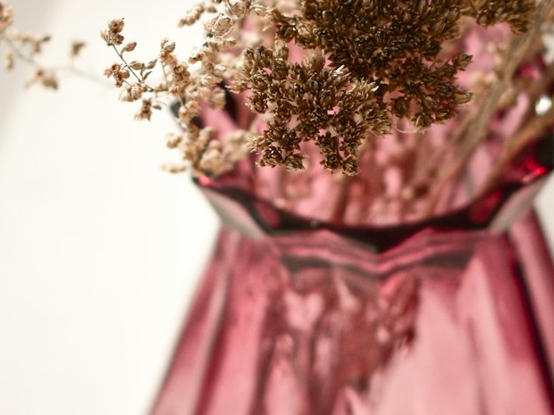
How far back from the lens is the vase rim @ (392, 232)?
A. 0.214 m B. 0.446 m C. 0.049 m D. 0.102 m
B
